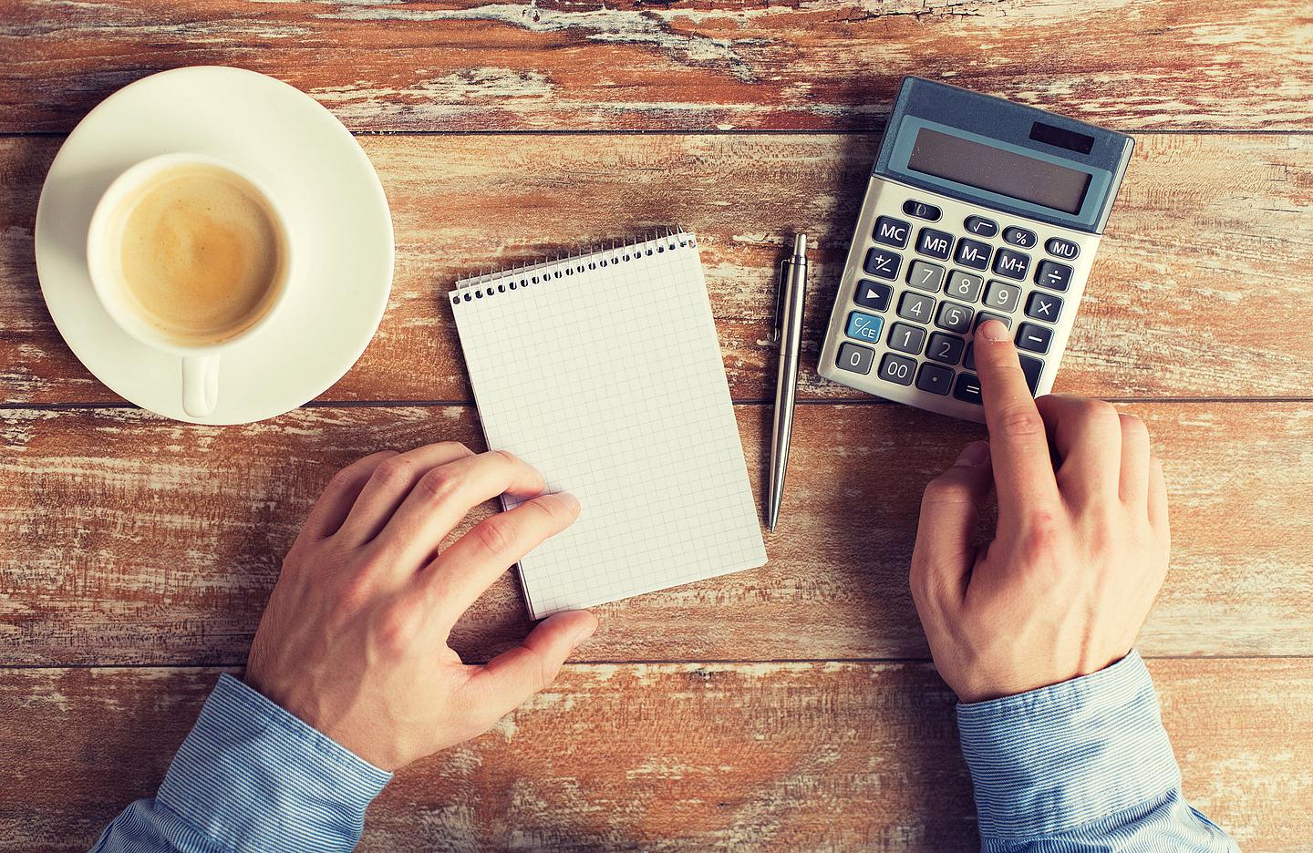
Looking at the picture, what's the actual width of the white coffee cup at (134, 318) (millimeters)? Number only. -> 83
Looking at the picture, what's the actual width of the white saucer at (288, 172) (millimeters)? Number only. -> 156
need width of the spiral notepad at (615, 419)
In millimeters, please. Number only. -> 113
